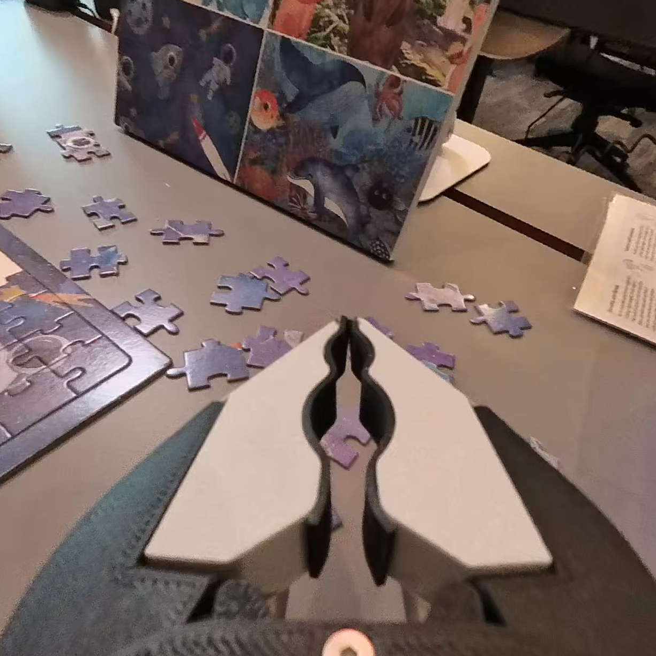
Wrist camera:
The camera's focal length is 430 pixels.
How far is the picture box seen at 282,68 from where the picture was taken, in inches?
12.9 inches
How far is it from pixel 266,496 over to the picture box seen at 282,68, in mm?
334 millimeters
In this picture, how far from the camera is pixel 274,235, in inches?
13.2 inches
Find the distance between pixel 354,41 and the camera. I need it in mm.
297 millimeters
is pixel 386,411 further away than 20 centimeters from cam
no
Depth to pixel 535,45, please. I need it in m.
0.276 meters
